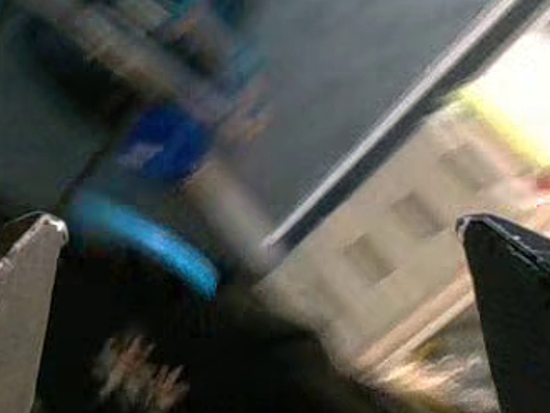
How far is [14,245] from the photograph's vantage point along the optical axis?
85 millimetres

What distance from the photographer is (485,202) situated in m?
1.254

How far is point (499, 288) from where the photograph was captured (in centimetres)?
10.6

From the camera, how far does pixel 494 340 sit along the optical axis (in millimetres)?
111
